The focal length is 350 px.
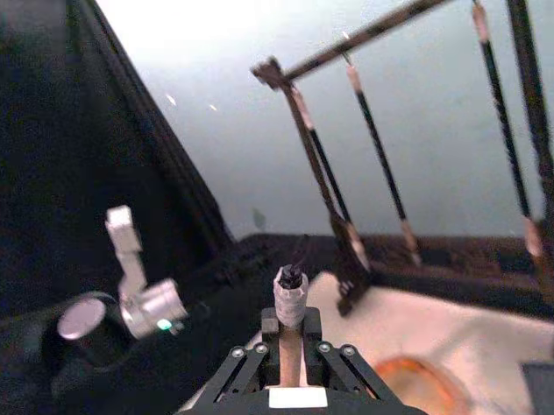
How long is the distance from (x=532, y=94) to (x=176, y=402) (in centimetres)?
55.6

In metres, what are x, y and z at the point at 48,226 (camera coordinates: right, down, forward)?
(-0.560, 0.046, 0.835)

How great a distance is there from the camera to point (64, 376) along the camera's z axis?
73.9 cm

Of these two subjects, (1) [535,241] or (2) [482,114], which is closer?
(1) [535,241]

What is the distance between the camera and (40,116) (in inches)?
33.62

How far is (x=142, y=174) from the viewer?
1.008m

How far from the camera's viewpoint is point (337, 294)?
56.6cm

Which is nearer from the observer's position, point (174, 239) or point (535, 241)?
point (535, 241)

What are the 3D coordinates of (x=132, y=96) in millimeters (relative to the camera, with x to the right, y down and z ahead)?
(-424, -326, 1007)

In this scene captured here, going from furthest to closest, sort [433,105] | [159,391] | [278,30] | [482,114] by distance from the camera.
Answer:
[278,30] > [159,391] > [433,105] > [482,114]

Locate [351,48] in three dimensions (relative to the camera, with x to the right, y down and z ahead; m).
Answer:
(0.077, -0.163, 0.353)

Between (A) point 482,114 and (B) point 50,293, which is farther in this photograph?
(B) point 50,293

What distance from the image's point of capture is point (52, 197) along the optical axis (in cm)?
84.7

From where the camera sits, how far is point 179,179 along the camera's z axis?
1.066 meters

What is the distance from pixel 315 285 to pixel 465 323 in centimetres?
26.5

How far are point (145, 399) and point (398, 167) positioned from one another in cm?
55.6

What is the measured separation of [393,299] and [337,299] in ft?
0.308

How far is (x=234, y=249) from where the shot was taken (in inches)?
39.74

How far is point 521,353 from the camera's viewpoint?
33.8 centimetres

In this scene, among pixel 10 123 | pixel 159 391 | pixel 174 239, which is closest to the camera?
pixel 159 391

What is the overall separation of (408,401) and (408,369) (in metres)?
0.036

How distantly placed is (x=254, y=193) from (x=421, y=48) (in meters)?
0.565

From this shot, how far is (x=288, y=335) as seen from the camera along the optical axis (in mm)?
149
